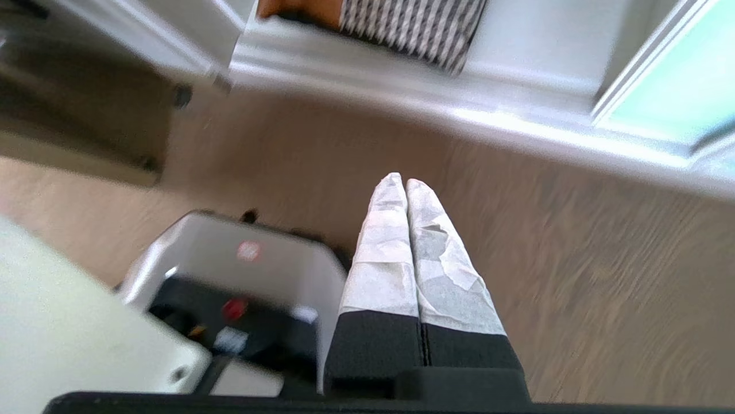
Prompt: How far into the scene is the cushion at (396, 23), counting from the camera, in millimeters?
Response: I'd say 617 millimeters.

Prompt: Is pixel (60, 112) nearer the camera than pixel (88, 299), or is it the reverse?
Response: Pixel (88, 299) is in front.

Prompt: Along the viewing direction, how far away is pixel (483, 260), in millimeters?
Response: Pixel (483, 260) sits about 696 millimeters away.

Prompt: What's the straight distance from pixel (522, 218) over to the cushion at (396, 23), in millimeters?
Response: Roughly 409 millimeters.

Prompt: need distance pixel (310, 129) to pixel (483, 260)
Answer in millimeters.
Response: Straight line: 454 millimeters.

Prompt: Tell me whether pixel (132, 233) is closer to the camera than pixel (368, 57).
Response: No

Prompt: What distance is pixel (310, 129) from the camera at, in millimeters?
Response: The depth is 820 millimeters.

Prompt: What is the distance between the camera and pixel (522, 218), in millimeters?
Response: Somewhere near 686 millimeters.

